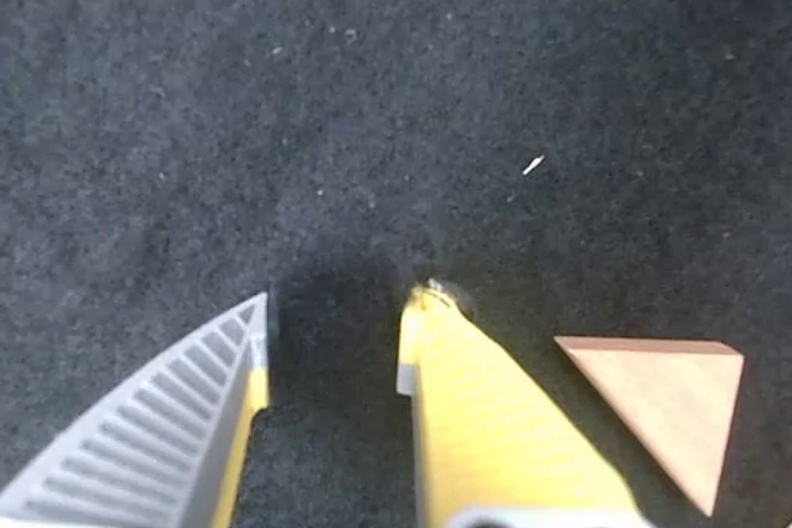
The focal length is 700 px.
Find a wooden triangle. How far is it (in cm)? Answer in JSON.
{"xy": [660, 396], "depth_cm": 13.1}
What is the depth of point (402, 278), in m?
0.129
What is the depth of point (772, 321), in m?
0.134
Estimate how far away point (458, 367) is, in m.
0.102
